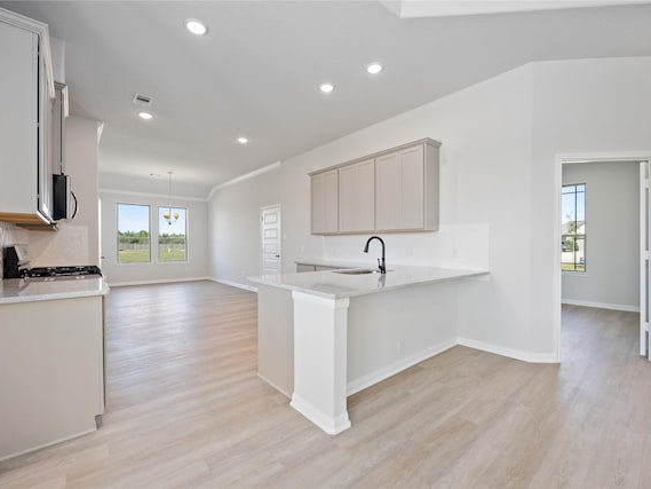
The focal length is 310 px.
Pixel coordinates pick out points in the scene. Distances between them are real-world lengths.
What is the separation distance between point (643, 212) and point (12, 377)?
534cm

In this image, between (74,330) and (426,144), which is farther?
(426,144)

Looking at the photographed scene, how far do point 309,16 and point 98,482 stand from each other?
3164 mm

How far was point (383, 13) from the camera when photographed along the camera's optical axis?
2.32m

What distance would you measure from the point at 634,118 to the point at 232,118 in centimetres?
444

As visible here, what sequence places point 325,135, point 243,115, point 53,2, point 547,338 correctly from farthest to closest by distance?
point 325,135
point 243,115
point 547,338
point 53,2

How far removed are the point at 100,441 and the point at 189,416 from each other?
0.50m

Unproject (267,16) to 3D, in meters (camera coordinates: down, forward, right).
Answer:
(-1.71, 2.32, -0.44)

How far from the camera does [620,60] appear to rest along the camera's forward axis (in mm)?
2965

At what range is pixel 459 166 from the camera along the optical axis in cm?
358

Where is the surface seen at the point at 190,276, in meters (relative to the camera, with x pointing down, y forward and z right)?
(1.01, 9.69, -4.24)

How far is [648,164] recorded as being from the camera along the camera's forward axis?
3111 mm

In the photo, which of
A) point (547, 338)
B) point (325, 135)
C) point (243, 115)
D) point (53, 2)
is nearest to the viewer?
point (53, 2)

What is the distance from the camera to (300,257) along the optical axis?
612 cm

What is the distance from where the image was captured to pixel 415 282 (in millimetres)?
2454

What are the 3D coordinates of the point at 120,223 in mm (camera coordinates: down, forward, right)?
(-574, 8642, -5745)

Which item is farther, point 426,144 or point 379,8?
point 426,144

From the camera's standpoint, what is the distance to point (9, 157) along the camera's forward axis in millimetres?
1684

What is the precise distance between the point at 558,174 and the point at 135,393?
14.0 feet

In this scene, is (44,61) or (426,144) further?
(426,144)

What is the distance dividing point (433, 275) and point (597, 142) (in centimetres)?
207

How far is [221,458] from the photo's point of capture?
5.60ft

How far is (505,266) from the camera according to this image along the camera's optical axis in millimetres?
3244
